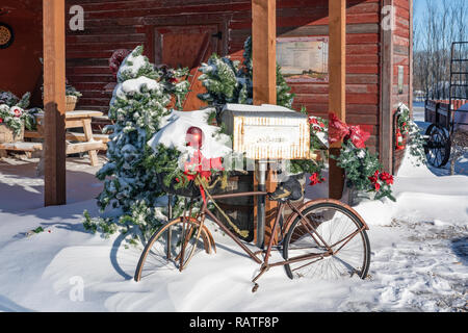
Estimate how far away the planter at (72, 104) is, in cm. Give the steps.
Endpoints: (71, 95), (71, 111)
Physical size ≈ 28.3 cm
Apparent size = 111 - 95 = 16 px
Focal length ≈ 570 px
Distance = focal length · physical size / apparent size = 570 · 28.3 / 16 = 1008.2 cm
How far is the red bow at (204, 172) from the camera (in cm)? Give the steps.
Endpoints: (221, 157), (199, 192)
Physical size ≈ 28.8 cm
Apparent size = √((221 - 199)² + (192 - 157)²) = 41 px
Distance = focal length · physical size / apparent size = 570 · 28.8 / 41 = 400.4 cm
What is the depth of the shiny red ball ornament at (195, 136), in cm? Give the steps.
Endpoints: (194, 126), (194, 147)
Physical size ≈ 15.6 cm
Apparent size = 147 - 126 = 21 px
Distance = focal length · physical size / apparent size = 570 · 15.6 / 21 = 423.4 cm
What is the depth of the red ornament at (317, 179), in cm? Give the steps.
Endpoints: (308, 178), (324, 178)
Physical size ≈ 15.7 cm
Apparent size = 324 - 308 = 16 px
Distance = focal length · physical size / apparent size = 570 · 15.7 / 16 = 559.3 cm
